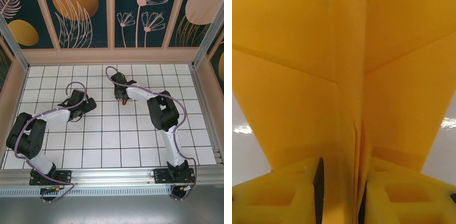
**Need the left-right offset of the paper plane near [322, 50] wrt the fingertips. [inches] Answer in JSON. Count left as positive.**
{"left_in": 0.3}

**Which vertical adjustment, up or down in the camera picture, aims the jaws straight at the paper plane near [322, 50]? Answer in JSON.**
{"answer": "up"}

**I need the approach-axis distance from the fingertips to the paper plane near [322, 50]. [inches] Answer in JSON.**
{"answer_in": 1.1}

